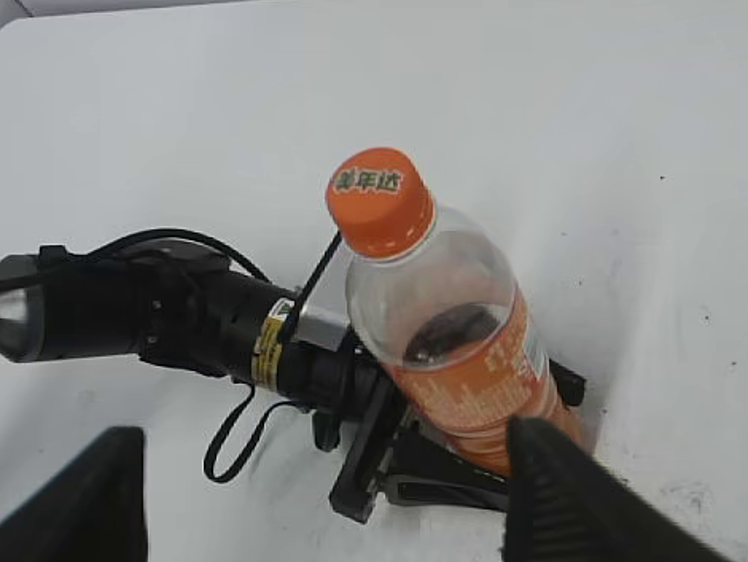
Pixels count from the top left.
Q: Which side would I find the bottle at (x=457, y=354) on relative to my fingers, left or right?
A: Right.
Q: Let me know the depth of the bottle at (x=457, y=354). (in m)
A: Around 0.249 m.
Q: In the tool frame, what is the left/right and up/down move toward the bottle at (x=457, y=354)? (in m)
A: Right 0.044 m; down 0.039 m.
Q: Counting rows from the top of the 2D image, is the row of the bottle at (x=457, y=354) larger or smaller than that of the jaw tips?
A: Smaller.
